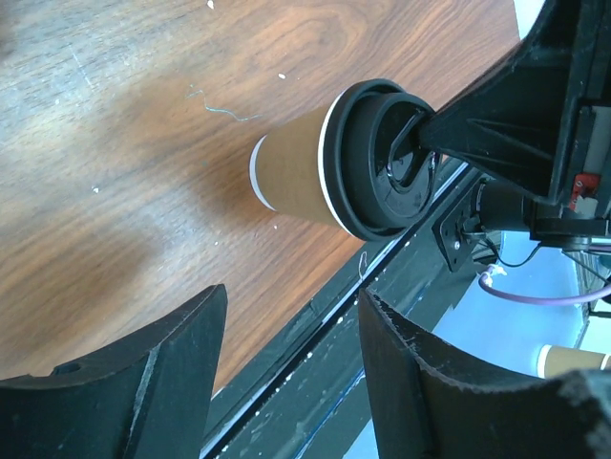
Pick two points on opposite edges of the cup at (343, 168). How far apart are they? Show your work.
Actual size ~ 7.8 cm
Edges: (326, 223), (372, 80)
Size in the image = sqrt((372 - 326)**2 + (223 - 80)**2) = 150 px
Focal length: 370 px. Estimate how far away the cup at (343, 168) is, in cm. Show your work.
Distance from the camera = focal length * actual size / size in the image = 370 * 7.8 / 150 = 19.2 cm
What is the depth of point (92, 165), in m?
0.199
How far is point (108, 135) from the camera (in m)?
0.203
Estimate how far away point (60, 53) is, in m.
0.187
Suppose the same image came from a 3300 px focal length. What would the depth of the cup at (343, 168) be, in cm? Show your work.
Distance from the camera = focal length * actual size / size in the image = 3300 * 7.8 / 150 = 171.6 cm
